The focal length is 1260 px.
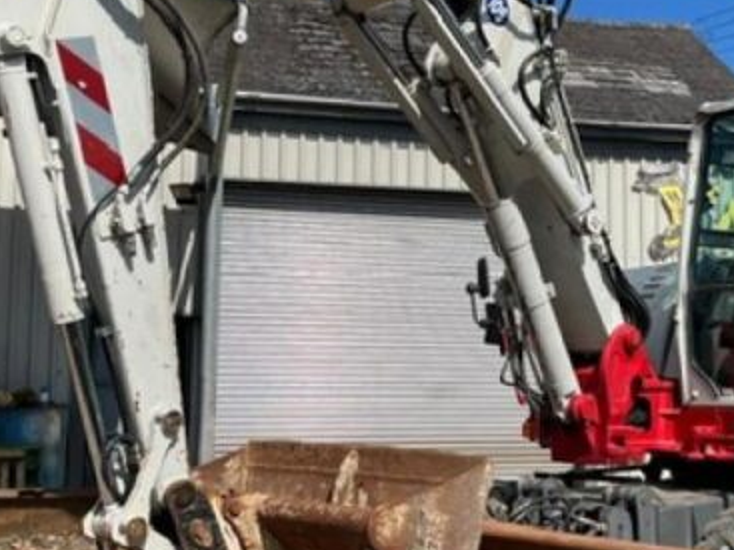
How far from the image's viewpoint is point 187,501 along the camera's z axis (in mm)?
4802

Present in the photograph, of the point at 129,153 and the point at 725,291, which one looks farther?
the point at 725,291

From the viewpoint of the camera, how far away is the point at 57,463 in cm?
1294

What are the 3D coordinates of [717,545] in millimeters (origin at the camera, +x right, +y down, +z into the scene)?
(1600, 1239, 5668)

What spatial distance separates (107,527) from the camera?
4832 mm

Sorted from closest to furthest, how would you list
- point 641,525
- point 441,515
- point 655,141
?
1. point 441,515
2. point 641,525
3. point 655,141

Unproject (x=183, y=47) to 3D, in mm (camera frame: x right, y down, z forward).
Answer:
(-769, -961, 5390)

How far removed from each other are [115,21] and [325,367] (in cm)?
917

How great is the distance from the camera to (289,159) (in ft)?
46.4

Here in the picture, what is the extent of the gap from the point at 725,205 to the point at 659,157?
8702 millimetres

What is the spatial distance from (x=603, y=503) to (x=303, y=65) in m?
9.99

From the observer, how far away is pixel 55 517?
10.9 metres

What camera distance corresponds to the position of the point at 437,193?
14.6 m

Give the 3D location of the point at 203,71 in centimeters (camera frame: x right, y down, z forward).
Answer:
(-68, -86, 537)

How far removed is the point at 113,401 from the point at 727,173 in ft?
12.3

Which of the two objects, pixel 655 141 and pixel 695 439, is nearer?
pixel 695 439

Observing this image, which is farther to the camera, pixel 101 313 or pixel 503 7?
pixel 503 7

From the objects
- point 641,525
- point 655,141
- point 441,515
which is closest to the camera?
point 441,515

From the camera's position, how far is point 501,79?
250 inches

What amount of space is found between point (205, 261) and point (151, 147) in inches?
289

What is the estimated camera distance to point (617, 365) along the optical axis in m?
6.67

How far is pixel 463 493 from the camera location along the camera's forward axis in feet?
15.8

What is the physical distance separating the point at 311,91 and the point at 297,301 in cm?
240
